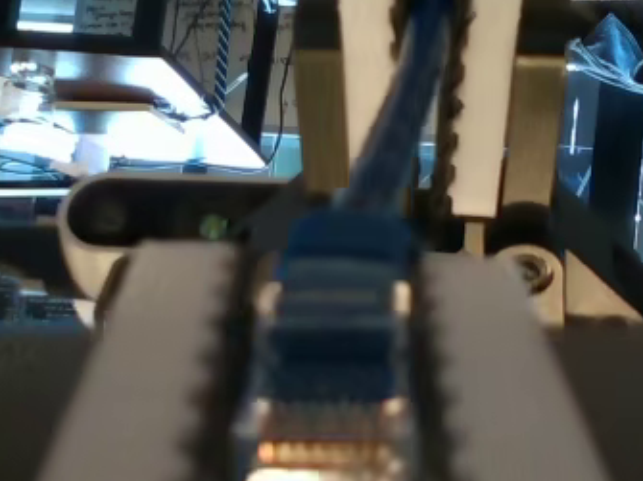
Prompt: Depth difference? the point at <127, 135> vs. the point at <29, 52>. Use m. Answer in a sentence.
Response: Compared with the point at <29, 52>, the point at <127, 135> is farther from the lens by 0.31 m.

Prompt: please estimate depth for the point at <175, 60>
Use m. Answer in a sentence.
Response: From the lens, the point at <175, 60> is about 1.76 m away.

Prompt: Depth to the point at <246, 79>, please. Use m. Answer in a sentence.
Response: The z-distance from the camera to the point at <246, 79> is 2.18 m.

Prompt: Can you estimate how far the point at <142, 89> is from the point at <212, 35>, in m? Answer in a sentence.
Response: As the crow flies, the point at <212, 35> to the point at <142, 89> is 0.14 m.

Prompt: How far is the point at <175, 60> from the point at <246, 79>, in m? Answer in a sentence.
Response: In the real scene, the point at <175, 60> and the point at <246, 79> are separated by 0.43 m, point to point.

Prompt: What's the camera depth reading for the point at <104, 69>, in m? Answer in a sentence.
Response: From where the picture was taken, the point at <104, 69> is about 1.79 m away.

Prompt: In this picture, how far from the camera is the point at <212, 35>, in m? Answer in a sentence.
Response: From where the picture was taken, the point at <212, 35> is about 1.89 m away.

